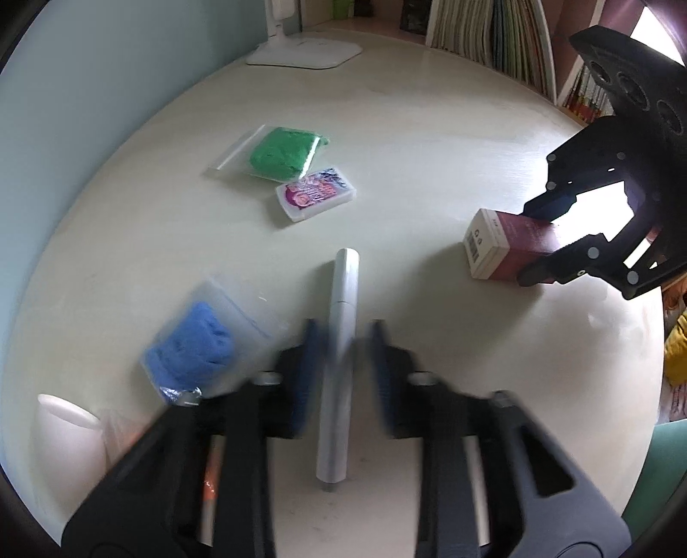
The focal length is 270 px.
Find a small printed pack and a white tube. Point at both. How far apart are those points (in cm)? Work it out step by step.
Small printed pack: at (315, 193), depth ≈ 15.8 cm
White tube: at (341, 326), depth ≈ 12.0 cm
Gap in the image plane ≈ 7.5 cm
Depth gap = 15.8 − 12.0 = 3.8 cm
Distance = √(gap in the image plane² + depth gap²) = √(7.5² + 3.8²) = 8.4 cm
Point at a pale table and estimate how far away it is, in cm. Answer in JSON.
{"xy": [429, 171], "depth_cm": 17.7}
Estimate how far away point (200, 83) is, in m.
0.26
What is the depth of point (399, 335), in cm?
12.7
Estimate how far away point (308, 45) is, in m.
0.28
